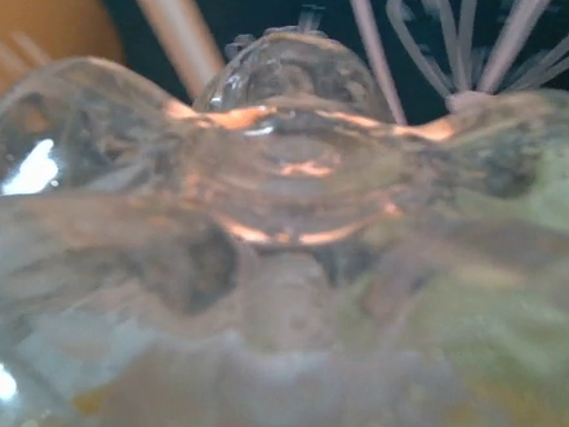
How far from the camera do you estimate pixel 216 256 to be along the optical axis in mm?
144

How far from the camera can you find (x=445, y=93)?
15.57 inches

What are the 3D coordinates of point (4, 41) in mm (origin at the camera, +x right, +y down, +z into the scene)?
(-274, -168, 487)

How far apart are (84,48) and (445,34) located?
1.041ft

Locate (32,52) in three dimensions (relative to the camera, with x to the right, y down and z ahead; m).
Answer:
(-0.245, -0.157, 0.485)

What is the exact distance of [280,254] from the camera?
147 mm

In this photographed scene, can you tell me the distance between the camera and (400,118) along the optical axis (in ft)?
1.384

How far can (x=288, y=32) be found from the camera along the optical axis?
394mm

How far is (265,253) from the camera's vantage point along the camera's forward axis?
0.484 ft

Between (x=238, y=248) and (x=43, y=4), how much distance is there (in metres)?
0.407

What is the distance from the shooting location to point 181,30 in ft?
1.388

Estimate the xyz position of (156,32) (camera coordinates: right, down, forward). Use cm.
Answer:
(-10.9, -15.4, 43.1)

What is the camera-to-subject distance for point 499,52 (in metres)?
0.362

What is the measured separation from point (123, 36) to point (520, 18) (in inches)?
12.49

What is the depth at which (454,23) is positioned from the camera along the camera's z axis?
0.357m
